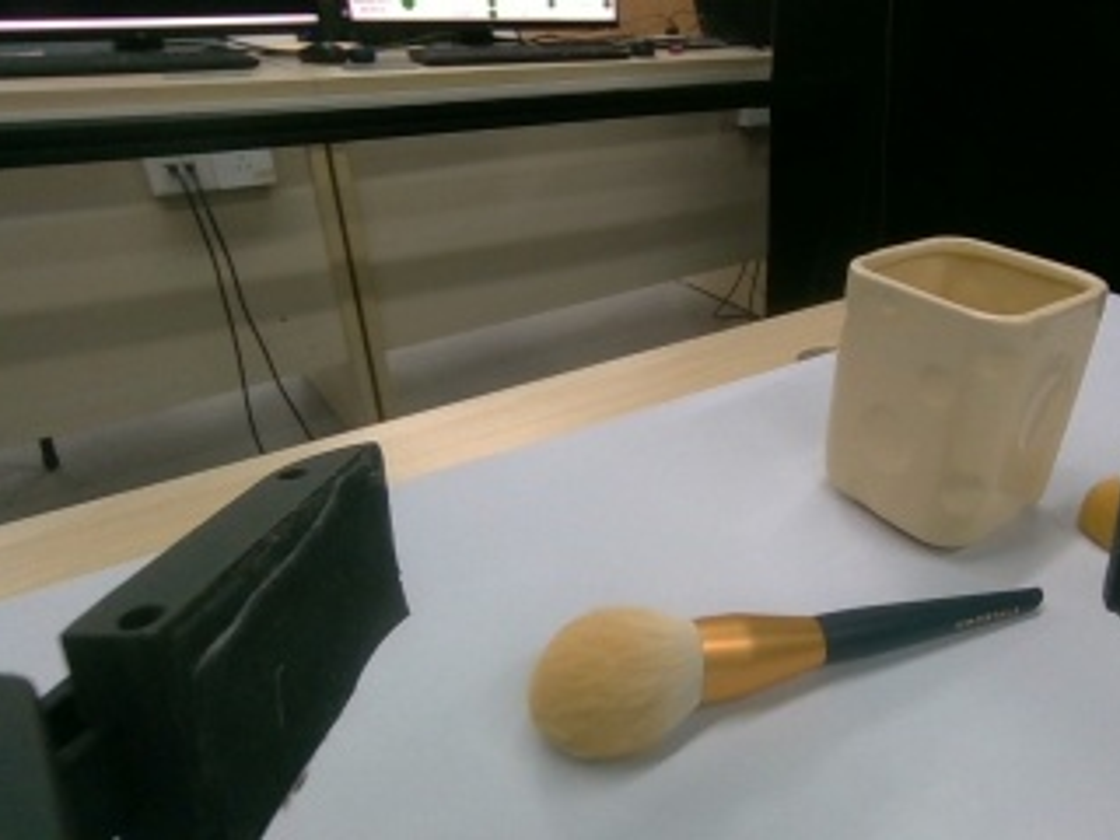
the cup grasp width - 9.7 cm
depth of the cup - 26.7 cm
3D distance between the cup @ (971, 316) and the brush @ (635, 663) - 16.5 cm
